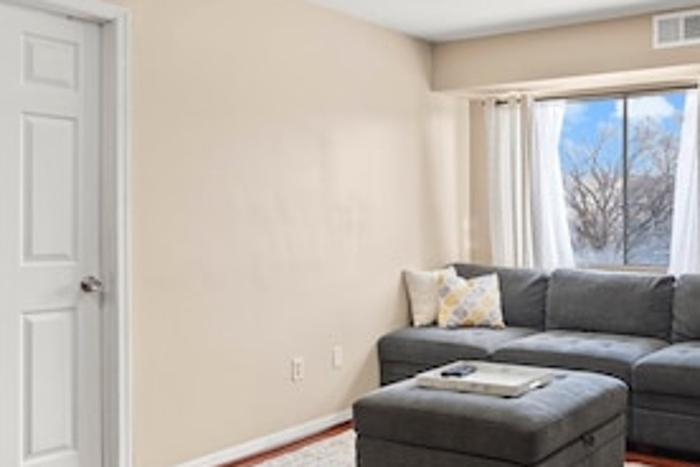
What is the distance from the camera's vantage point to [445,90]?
540cm

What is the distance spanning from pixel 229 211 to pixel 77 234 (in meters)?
0.72

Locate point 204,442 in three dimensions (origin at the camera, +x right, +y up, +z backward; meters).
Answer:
(-0.66, -1.01, -4.00)

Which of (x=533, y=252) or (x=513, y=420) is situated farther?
(x=533, y=252)

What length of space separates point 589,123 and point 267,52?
2.33 meters

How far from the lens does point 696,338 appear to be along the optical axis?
13.6 ft

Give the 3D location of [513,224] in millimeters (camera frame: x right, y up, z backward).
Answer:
(1196, 65, -5399)

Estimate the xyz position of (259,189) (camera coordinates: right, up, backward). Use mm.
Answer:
(-440, 243, -4258)

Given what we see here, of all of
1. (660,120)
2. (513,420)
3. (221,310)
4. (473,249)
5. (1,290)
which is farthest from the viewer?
(473,249)

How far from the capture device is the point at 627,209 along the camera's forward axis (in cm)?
503

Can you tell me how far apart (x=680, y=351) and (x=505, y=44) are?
2.37m

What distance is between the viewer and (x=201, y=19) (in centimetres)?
396

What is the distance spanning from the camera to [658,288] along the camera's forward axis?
4421mm

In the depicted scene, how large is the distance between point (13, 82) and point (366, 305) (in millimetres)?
2320

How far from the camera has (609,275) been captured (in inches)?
183

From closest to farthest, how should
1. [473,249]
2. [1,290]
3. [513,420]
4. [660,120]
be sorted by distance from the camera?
1. [513,420]
2. [1,290]
3. [660,120]
4. [473,249]

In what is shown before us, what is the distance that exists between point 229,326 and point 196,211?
0.61 meters

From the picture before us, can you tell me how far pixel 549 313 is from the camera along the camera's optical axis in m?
4.85

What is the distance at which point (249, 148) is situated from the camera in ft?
13.8

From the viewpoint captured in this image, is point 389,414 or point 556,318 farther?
point 556,318

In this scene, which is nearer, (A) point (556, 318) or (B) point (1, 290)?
(B) point (1, 290)

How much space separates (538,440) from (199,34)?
2.55 m

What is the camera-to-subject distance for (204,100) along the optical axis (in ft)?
13.1
